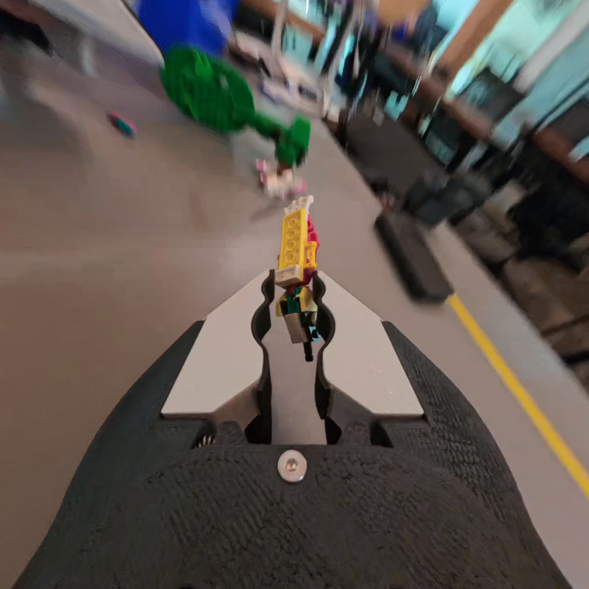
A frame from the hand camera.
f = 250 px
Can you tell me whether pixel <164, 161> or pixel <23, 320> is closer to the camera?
pixel <23, 320>
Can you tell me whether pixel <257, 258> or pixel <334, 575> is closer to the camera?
pixel <334, 575>
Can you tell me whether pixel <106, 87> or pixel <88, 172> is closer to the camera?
pixel <88, 172>
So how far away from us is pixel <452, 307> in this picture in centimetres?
31.6
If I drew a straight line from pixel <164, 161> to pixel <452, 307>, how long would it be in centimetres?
36.1
